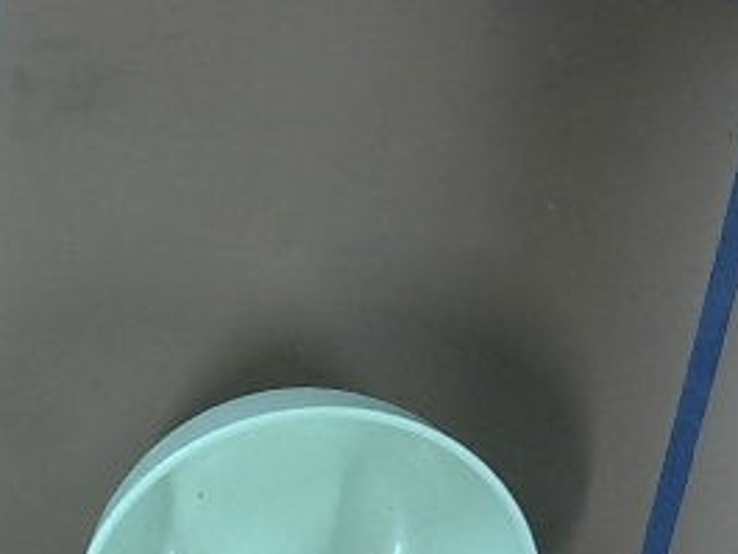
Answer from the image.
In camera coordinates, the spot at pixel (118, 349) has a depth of 15 in.
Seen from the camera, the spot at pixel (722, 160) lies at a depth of 16 in.
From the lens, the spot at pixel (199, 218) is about 15 in away.
